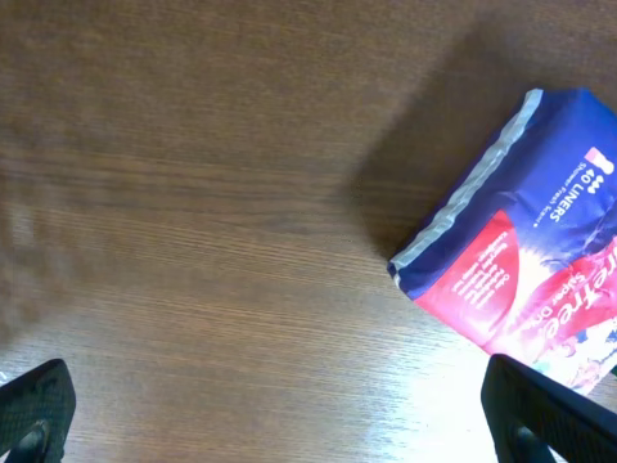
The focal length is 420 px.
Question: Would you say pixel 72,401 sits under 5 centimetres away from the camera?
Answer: Nope

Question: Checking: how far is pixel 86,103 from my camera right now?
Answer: Pixel 86,103 sits 23.4 centimetres from the camera.

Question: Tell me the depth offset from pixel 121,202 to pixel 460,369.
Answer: Seen from the camera, pixel 460,369 lies further off than pixel 121,202 by about 4.7 centimetres.

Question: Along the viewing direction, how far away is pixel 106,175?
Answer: The distance between the lens and pixel 106,175 is 24.4 centimetres.

